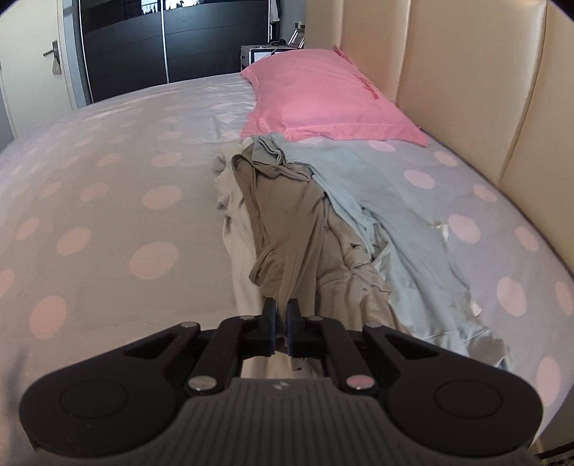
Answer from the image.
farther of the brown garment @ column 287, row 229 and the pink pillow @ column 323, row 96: the pink pillow
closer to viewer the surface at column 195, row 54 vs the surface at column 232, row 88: the surface at column 232, row 88
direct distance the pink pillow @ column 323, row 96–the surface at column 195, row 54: 190.3cm
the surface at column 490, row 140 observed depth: 46.5cm
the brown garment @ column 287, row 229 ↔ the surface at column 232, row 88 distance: 98.6cm
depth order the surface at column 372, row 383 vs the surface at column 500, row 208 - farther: the surface at column 500, row 208
